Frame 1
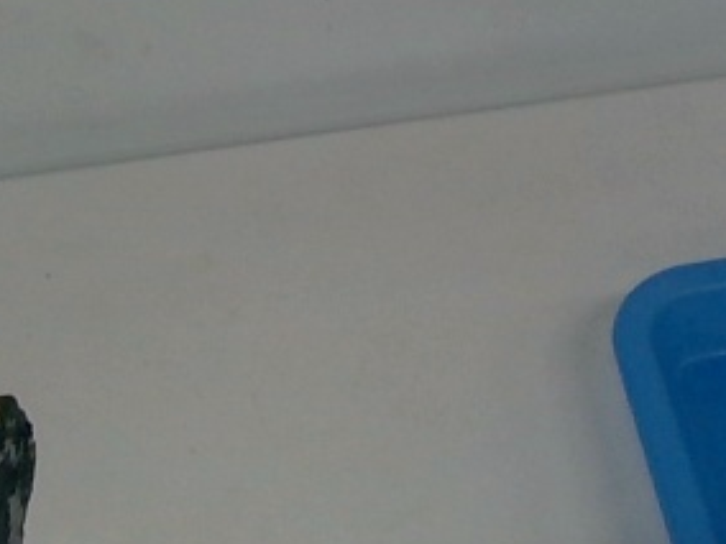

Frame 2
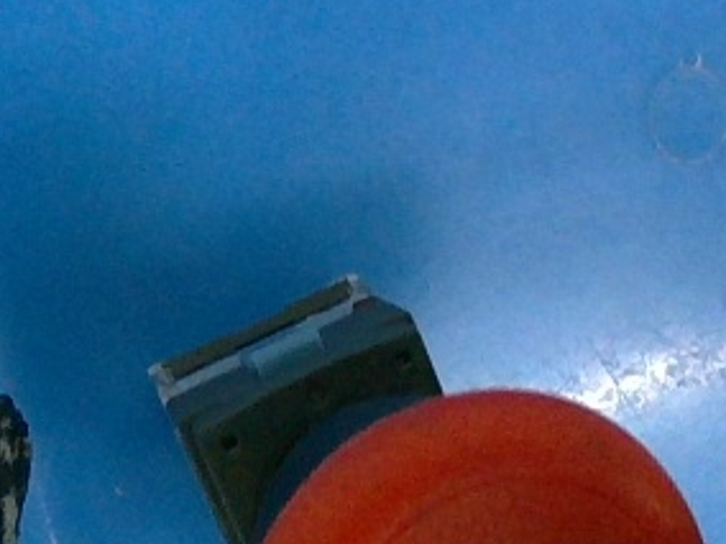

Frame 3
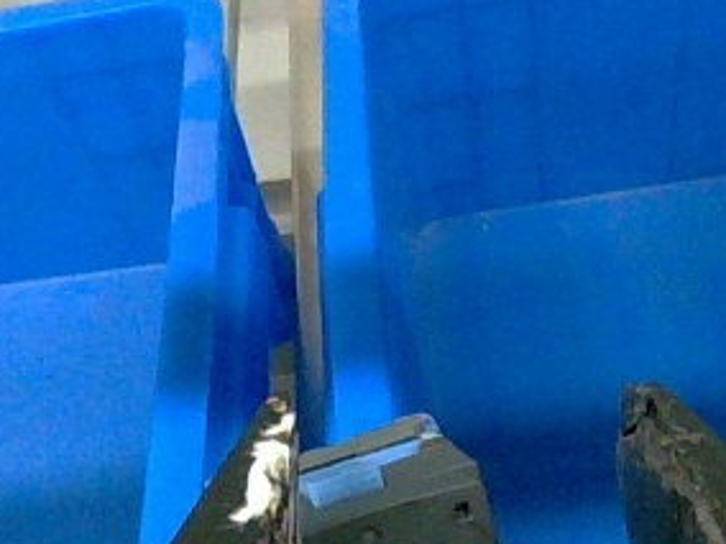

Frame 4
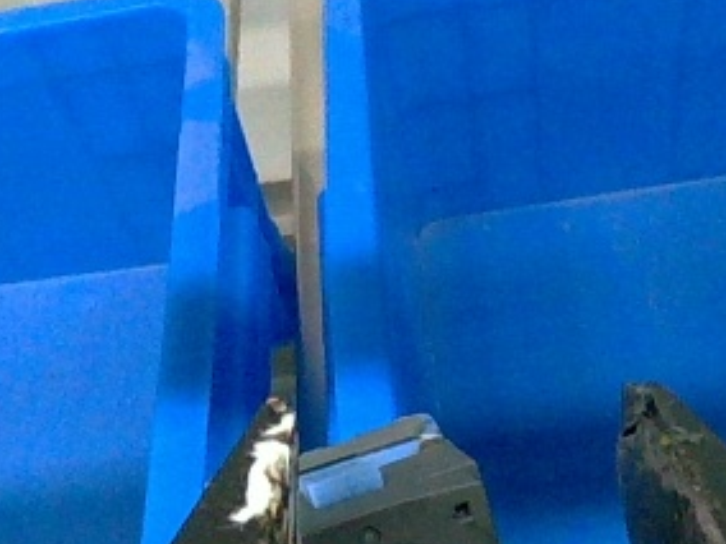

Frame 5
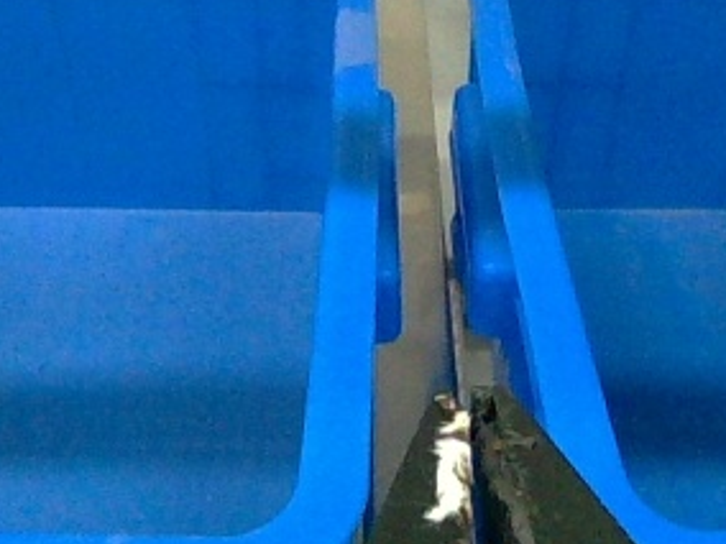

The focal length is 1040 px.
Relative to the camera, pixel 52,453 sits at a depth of 42.7 cm.
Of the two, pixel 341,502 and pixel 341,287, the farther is pixel 341,287.
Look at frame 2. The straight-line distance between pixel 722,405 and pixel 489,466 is 9.8 cm.
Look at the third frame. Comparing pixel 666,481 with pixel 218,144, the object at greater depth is pixel 218,144.
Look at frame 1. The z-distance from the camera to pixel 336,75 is 52.7 cm.
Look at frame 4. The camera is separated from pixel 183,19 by 39.3 cm.
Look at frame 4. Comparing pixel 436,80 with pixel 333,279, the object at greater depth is pixel 436,80.
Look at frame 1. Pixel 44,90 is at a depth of 53.1 cm.
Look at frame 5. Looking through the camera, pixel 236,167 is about 50.5 cm away.
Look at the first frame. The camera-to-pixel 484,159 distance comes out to 48.6 cm.
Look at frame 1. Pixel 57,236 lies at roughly 49.6 cm from the camera.
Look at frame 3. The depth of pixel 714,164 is 48.1 cm.
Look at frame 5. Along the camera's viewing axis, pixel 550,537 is 7.9 cm out.
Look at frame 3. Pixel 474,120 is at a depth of 44.8 cm.
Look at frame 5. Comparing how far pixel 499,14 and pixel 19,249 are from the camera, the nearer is pixel 499,14.
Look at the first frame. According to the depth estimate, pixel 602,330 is 40.6 cm from the camera.
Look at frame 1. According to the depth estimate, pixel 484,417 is 38.9 cm from the camera.
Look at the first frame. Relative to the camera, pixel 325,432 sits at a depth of 39.7 cm.
